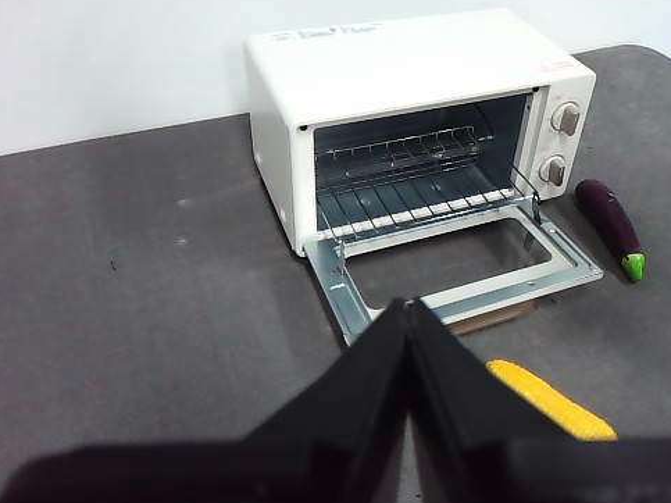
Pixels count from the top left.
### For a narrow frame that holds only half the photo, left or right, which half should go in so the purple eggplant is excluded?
Left

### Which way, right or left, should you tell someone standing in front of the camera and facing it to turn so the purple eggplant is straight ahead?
Left

